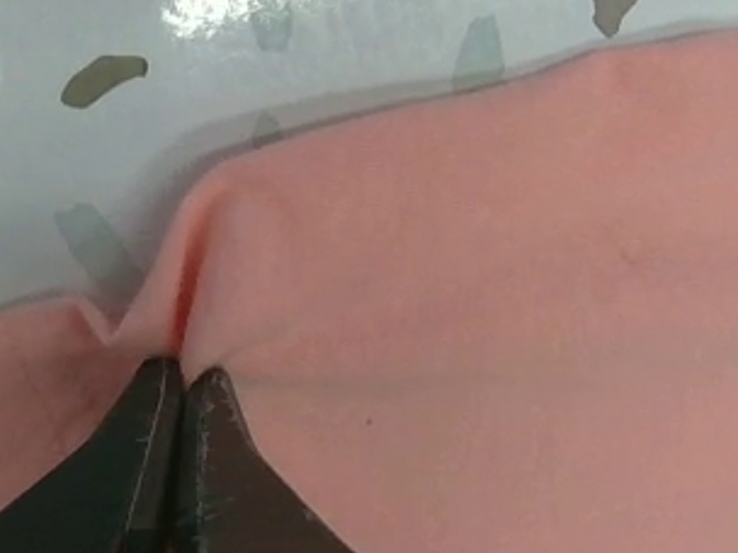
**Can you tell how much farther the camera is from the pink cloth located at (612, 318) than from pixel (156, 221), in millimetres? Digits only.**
27

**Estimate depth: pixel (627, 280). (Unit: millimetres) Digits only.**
176

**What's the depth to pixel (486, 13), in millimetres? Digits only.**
158

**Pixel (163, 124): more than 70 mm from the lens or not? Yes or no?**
yes

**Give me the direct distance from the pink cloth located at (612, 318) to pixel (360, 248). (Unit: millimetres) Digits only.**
50

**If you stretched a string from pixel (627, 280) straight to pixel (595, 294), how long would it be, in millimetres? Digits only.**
6

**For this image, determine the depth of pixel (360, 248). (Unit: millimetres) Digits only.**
160

